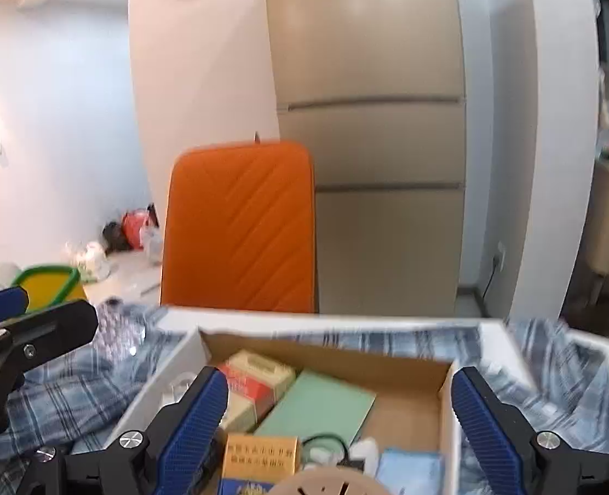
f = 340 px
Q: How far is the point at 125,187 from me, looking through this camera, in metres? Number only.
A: 2.966
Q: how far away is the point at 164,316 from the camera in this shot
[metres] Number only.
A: 0.422
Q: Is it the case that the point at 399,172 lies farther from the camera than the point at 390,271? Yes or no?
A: no
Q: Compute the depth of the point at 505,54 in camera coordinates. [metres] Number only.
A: 0.940
